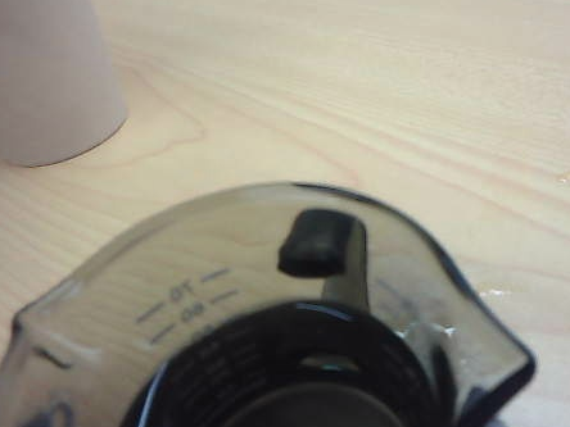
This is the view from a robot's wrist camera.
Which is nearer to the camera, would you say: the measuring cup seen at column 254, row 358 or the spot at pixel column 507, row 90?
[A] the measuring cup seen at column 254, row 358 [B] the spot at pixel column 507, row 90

A

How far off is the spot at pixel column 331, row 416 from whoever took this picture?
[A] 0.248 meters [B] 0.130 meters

B

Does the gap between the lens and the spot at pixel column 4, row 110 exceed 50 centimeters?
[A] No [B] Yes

A

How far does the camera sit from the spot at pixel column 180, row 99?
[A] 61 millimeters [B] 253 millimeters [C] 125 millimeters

B

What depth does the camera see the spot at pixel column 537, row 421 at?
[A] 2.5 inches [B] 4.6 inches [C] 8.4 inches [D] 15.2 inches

B

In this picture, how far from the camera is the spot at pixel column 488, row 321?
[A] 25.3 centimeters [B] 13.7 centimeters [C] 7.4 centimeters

B

